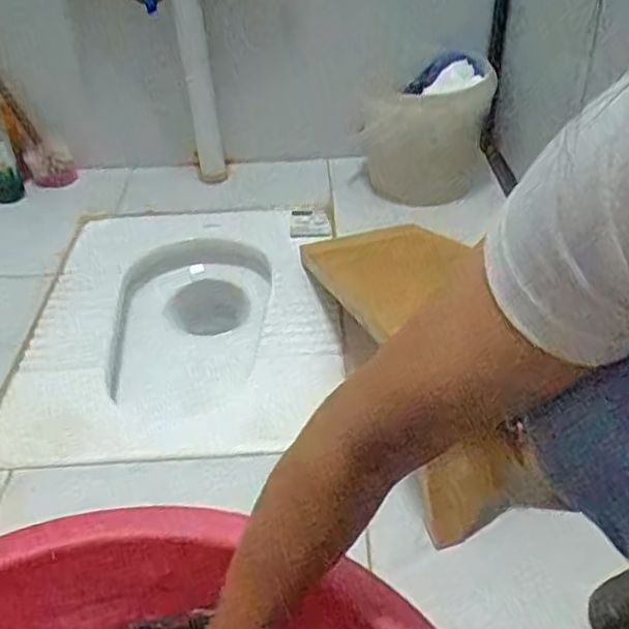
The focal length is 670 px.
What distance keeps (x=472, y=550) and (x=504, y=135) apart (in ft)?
2.729

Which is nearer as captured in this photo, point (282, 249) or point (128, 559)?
point (128, 559)

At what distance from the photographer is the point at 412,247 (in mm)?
1037

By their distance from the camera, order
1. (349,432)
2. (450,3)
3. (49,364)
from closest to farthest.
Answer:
(349,432) → (49,364) → (450,3)

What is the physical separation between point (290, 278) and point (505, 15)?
2.010 ft

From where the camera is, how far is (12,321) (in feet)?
4.062

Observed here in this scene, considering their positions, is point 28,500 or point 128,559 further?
point 28,500

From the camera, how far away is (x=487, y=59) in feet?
3.995

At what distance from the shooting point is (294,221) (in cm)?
123.3

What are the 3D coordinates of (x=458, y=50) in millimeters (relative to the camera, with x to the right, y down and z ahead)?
(283, -518, 1313)

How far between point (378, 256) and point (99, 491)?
525 millimetres

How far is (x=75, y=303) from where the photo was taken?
3.422 ft

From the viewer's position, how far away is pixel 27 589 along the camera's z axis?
51.2cm

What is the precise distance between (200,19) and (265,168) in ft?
1.529

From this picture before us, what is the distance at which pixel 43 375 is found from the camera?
36.25 inches

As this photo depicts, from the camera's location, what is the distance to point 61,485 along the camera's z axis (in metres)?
0.741

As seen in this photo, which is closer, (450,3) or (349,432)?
(349,432)

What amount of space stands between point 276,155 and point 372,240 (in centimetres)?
56.2

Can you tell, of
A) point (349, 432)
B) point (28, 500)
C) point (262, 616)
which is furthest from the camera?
point (28, 500)

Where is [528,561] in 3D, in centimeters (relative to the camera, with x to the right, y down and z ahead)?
(21.4, 24.7, 67.1)

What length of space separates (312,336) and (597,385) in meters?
0.687

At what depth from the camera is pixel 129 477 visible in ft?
2.482

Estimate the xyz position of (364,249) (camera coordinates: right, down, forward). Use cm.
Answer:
(7.8, -10.1, 104.7)
